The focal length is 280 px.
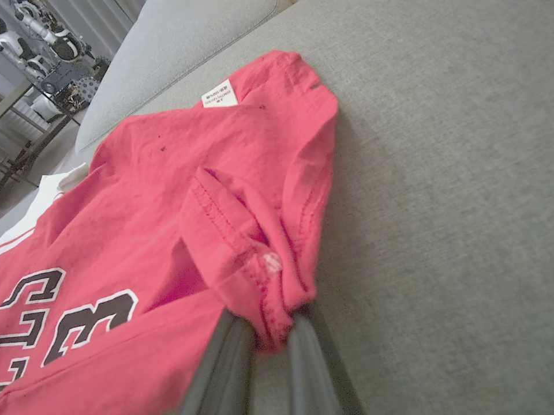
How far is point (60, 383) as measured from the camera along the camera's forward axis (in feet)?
0.393

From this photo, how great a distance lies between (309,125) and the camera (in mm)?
163

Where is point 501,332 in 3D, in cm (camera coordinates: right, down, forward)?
(7.4, 4.1, 9.0)

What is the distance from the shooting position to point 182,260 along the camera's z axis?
14.2 cm

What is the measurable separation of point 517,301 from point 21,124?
3731 millimetres

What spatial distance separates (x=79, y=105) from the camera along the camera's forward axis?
2.540m

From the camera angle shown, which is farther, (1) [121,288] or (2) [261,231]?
(1) [121,288]

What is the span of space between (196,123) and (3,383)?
203mm

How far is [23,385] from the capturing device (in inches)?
5.07

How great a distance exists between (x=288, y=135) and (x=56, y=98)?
3.256 meters

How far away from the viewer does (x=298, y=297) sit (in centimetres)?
7.9

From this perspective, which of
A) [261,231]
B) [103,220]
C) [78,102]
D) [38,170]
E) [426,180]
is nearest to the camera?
[261,231]

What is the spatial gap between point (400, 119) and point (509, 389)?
12.3 cm

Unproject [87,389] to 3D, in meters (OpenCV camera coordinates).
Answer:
(-0.083, 0.079, 0.114)

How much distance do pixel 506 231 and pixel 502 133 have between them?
47mm

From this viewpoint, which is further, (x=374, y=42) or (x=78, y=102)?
(x=78, y=102)

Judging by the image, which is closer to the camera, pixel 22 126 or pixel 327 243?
pixel 327 243

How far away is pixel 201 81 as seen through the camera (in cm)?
31.0

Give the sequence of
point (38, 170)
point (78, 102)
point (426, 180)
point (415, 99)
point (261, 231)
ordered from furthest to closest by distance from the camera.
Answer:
point (78, 102) > point (38, 170) > point (415, 99) > point (426, 180) > point (261, 231)

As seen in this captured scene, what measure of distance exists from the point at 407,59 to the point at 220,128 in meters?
0.118

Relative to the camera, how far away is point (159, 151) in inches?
7.64

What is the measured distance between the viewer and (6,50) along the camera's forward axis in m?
2.653

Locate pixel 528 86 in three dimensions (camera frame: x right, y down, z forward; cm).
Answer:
(11.3, -5.5, 13.1)
